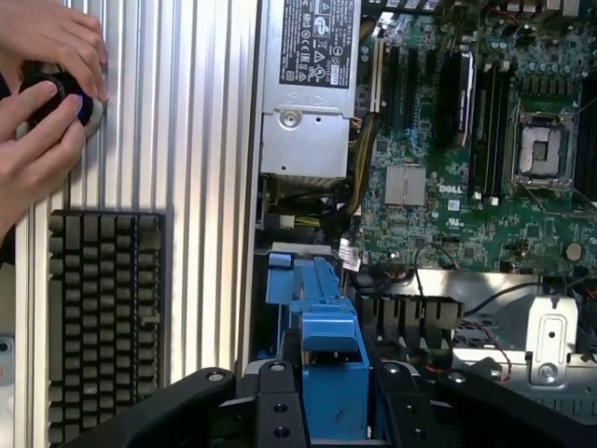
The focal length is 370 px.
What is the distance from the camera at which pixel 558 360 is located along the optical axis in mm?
348

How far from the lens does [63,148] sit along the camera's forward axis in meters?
0.369

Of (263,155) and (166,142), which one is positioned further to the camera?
(166,142)

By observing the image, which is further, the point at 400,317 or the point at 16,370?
the point at 16,370

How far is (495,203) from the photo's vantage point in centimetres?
40.3

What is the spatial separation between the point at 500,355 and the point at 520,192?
0.624ft

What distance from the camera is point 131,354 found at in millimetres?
413

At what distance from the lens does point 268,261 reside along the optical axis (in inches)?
11.52

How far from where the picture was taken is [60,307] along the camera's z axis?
0.405 meters

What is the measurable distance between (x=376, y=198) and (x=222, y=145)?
19.0cm

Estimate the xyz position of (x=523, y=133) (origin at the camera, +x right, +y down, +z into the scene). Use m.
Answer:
(0.258, -0.108, 0.416)

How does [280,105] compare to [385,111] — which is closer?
[280,105]

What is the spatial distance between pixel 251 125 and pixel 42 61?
0.273 m

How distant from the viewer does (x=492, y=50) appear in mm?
409

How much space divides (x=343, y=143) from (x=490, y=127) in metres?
0.227

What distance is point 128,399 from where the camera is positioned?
41.2 cm

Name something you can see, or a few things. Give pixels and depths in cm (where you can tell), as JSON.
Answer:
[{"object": "tabletop", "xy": [205, 140], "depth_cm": 43.3}, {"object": "motherboard", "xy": [466, 149]}, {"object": "keyboard", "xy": [103, 317], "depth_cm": 40.6}]

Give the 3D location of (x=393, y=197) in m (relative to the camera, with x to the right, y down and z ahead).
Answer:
(0.106, -0.034, 0.411)
